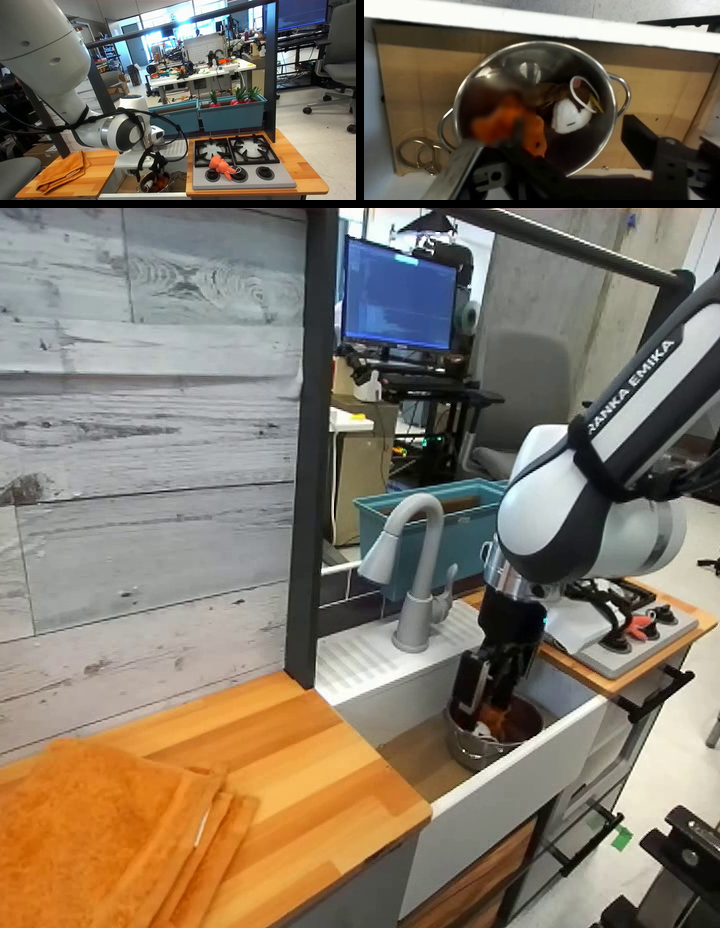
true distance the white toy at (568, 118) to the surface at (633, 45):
9.5 centimeters
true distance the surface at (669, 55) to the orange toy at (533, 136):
15.4 centimeters
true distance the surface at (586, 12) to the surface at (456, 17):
62.2 centimeters
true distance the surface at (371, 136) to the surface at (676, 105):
29.1 centimeters
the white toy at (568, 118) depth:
18.5 centimeters
